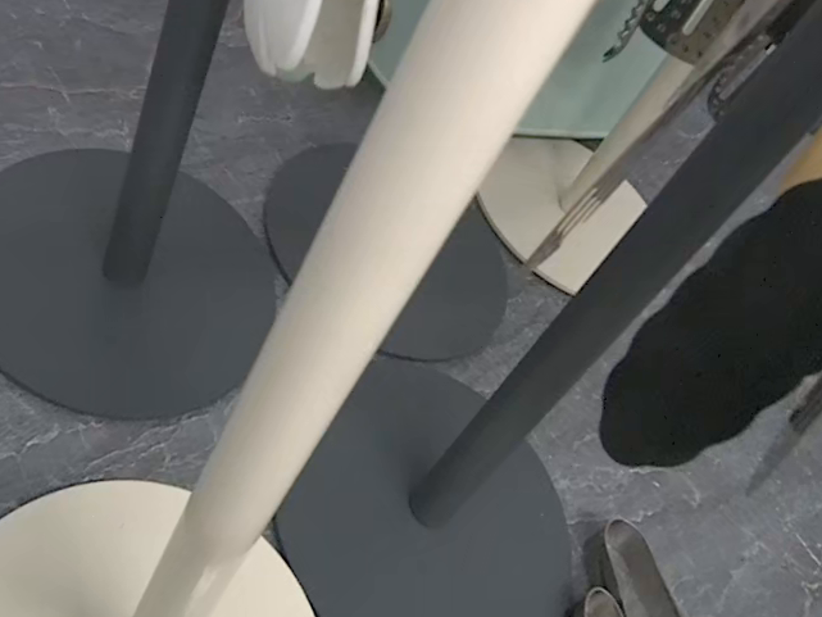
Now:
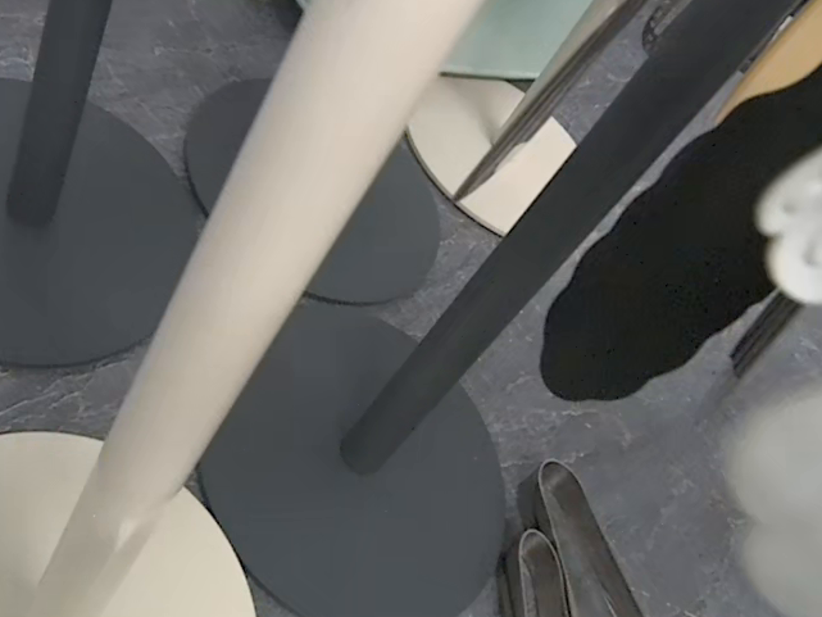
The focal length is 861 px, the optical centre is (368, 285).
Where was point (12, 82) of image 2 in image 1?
[109, 152]
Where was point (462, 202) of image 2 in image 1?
[531, 262]
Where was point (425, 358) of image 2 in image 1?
[493, 414]
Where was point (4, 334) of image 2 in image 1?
[99, 387]
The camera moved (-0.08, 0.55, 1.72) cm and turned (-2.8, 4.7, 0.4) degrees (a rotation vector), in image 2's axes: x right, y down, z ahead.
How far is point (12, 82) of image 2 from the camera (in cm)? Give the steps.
Match in image 1: (109, 152)
Lens distortion: small, but non-square pixels can throw off triangulation
Estimated depth ≈ 38.7 cm
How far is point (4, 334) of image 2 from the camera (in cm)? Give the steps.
Match in image 1: (99, 387)
Lens distortion: small
Without the rotation = (99, 387) rotated by (2.8, -4.7, -0.4) degrees = (21, 349)
Parallax in x = 21 − 4 = 17 px
Pixels from centre = 21 − 368 = -347 px
Depth = (focal length × move right − pixels from centre × move ahead) ÷ parallax = (861 × (-0.08) − (-347) × 1.72) ÷ 17 = (-68.88 − (-596.84)) ÷ 17 = 527.96 ÷ 17 = 31.1 cm
